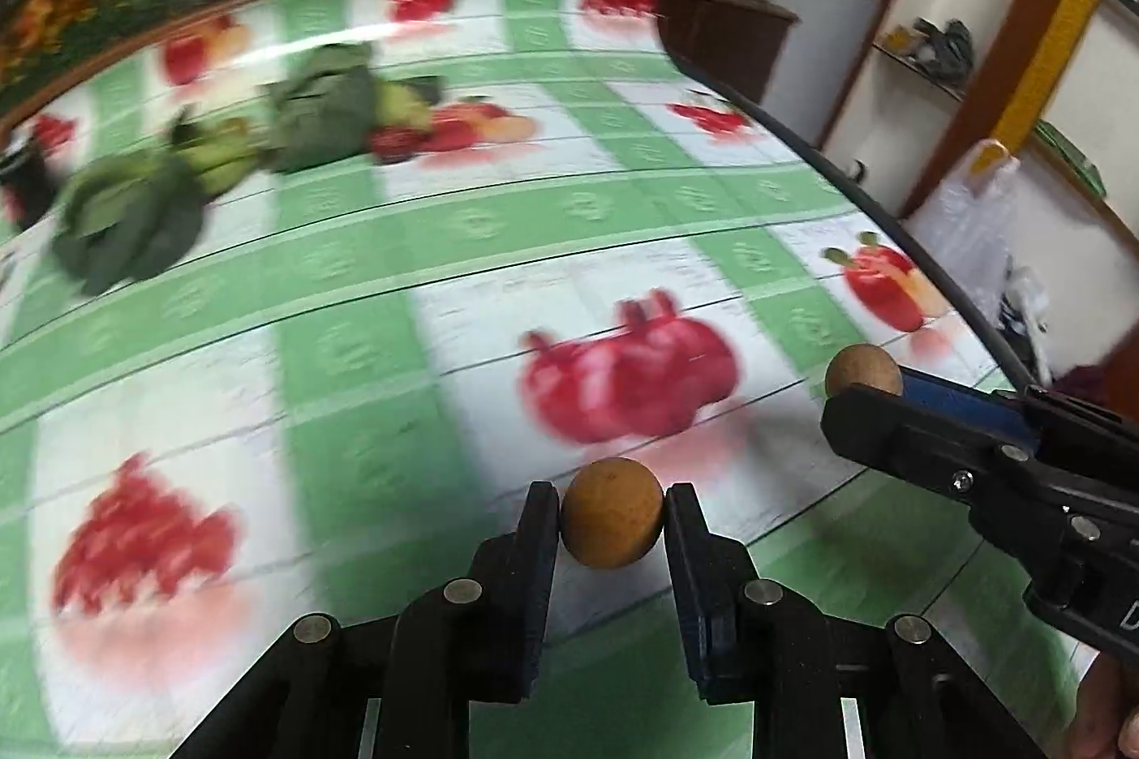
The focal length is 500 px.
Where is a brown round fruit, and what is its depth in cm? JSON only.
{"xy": [612, 511], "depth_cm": 11.4}
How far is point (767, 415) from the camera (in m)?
0.189
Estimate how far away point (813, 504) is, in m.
0.170
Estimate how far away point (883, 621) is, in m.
0.144
